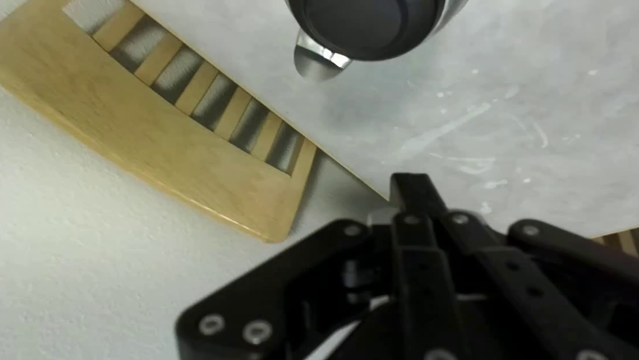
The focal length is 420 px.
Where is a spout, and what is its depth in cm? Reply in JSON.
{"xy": [317, 60], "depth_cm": 28.1}
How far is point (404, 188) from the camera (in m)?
0.153
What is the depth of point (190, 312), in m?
0.089
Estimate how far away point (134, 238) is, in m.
0.553
